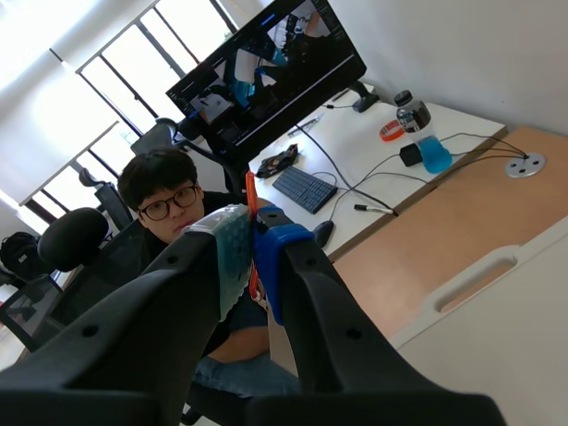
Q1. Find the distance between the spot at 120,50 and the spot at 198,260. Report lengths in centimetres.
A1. ~352.7 cm

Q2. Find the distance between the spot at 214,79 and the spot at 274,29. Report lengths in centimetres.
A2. ~26.0 cm

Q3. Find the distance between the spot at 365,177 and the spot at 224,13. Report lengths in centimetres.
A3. ~265.1 cm

